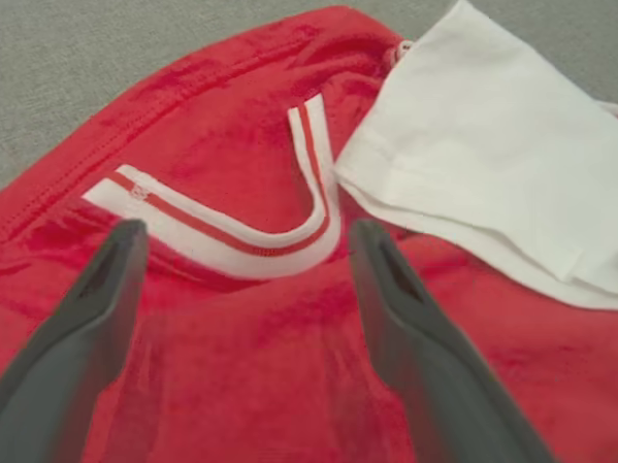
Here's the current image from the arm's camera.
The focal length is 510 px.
Tell me how far into the scene the point at (593, 134) sits, measured from the camera. (Unit: meters) Leave out the unit.
=> 0.190
Tell me how far into the scene the point at (379, 143) sits, measured from the camera. (Unit: meters) Leave out the unit.
=> 0.170
Tell me how far into the scene the point at (285, 415) sits, measured from the camera. (Unit: meters) Leave out the unit.
=> 0.130
Tell me how far into the scene the point at (490, 156) sits, measured from the camera. (Unit: meters) Leave out the unit.
=> 0.178
Tell me how far into the scene the point at (598, 256) sits, measured from the camera. (Unit: meters) Leave out the unit.
=> 0.168
Tell me how far into the scene the point at (478, 268) sits, measured from the camera. (Unit: meters) Leave out the unit.
=> 0.163
From the camera, how far is the point at (37, 194) (meters)? Leave out the unit.
=> 0.166
Determine the distance from the point at (490, 156) to the point at (285, 415). (Unit: meters) Leave out the unit.
=> 0.108
